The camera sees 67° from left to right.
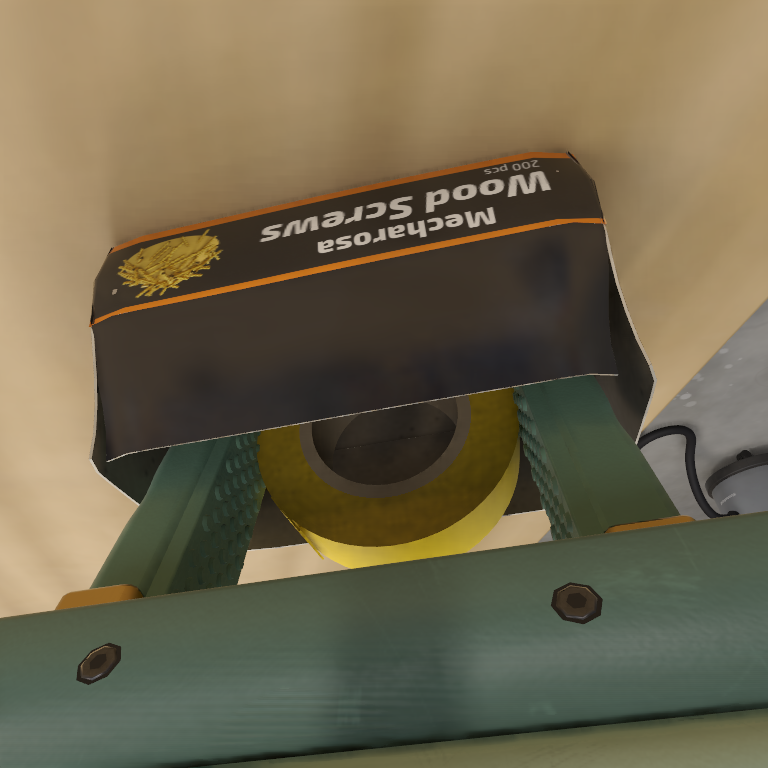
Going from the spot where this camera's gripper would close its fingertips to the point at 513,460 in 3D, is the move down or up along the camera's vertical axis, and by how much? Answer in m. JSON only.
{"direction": "down", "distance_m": 0.018}

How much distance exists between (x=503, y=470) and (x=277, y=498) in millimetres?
50

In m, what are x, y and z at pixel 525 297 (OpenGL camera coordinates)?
(0.026, 0.016, -0.105)

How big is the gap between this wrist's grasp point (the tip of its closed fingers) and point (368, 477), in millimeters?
29

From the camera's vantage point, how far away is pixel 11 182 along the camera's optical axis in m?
0.121

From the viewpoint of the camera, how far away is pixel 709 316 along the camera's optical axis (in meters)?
0.174

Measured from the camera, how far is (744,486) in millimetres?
2126

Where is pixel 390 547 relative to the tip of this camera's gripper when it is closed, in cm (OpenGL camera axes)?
(0.1, -3.5, 3.4)

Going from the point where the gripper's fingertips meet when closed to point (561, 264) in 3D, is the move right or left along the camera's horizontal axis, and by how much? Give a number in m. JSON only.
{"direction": "right", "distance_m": 0.032}

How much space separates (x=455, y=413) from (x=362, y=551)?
4.3 centimetres

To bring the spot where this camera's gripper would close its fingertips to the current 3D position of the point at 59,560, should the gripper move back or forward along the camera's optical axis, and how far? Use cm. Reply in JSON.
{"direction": "forward", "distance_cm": 13.4}

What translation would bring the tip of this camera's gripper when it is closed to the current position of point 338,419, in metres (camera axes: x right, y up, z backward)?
(-0.012, -0.011, -0.001)

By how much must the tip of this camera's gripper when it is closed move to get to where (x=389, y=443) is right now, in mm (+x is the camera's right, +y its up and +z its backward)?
(1, -19, -16)

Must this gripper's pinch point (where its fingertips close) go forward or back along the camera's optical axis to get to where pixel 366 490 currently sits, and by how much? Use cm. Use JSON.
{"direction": "back", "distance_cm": 2.7}

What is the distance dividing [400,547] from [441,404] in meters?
0.046

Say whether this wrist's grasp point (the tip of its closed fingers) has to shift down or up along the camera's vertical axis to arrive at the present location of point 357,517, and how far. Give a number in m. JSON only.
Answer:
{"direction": "down", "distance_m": 0.029}

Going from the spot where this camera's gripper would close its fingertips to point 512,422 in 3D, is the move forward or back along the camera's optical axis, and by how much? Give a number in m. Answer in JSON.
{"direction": "back", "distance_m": 0.024}

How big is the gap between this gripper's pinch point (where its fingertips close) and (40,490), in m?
0.161

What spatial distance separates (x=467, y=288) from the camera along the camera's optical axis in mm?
108

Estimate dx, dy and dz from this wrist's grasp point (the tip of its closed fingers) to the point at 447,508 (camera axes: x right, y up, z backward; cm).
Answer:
(1.3, -2.7, 3.3)
